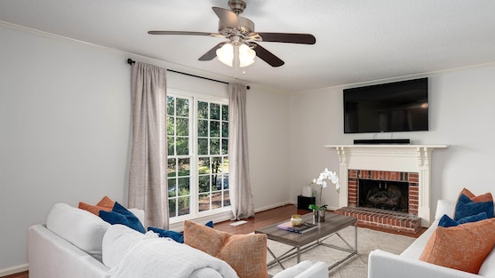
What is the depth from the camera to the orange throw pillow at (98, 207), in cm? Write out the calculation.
Edge pixels: (80, 209), (114, 201)
Real size across the view: about 28.6 cm
Apparent size = sqrt((114 - 80)^2 + (209 - 201)^2) = 35 px
Focal length: about 310 px
Distance = focal length * real size / apparent size = 310 * 28.6 / 35 = 253.3 cm
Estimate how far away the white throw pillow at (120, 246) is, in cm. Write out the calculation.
Edge pixels: (137, 231), (105, 265)
Real size across the view: about 24.4 cm
Apparent size = sqrt((137 - 105)^2 + (265 - 231)^2) = 47 px
Distance = focal length * real size / apparent size = 310 * 24.4 / 47 = 160.9 cm
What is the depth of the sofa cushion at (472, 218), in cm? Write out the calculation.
Edge pixels: (439, 221), (488, 218)
Real size across the view: about 33.4 cm
Apparent size = sqrt((488 - 439)^2 + (221 - 218)^2) = 49 px
Distance = focal length * real size / apparent size = 310 * 33.4 / 49 = 211.3 cm
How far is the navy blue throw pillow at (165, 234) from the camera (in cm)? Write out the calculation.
Edge pixels: (147, 231), (183, 237)
Real size across the view: about 22.6 cm
Apparent size = sqrt((183 - 147)^2 + (237 - 231)^2) = 36 px
Distance = focal length * real size / apparent size = 310 * 22.6 / 36 = 194.6 cm
